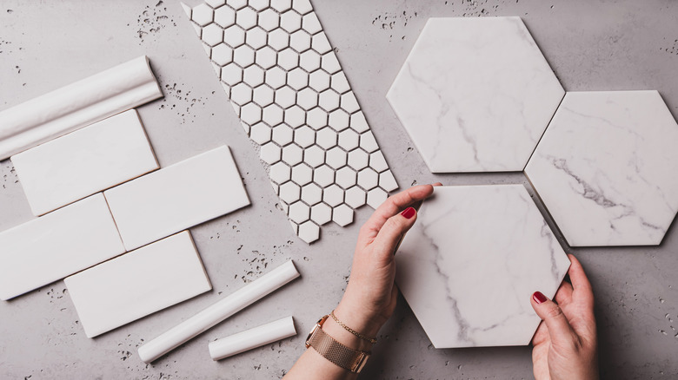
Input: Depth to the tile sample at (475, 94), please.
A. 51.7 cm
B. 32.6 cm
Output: A.
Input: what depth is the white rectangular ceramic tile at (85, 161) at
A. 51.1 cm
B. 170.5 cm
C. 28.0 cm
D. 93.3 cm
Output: A.
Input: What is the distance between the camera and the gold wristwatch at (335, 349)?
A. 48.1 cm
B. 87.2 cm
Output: A.
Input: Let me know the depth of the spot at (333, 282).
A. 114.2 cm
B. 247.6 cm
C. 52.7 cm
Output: C.
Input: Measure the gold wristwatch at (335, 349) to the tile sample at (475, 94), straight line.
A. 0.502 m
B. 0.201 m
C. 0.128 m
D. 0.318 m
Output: D.
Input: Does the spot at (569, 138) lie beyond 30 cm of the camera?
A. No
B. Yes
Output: B.
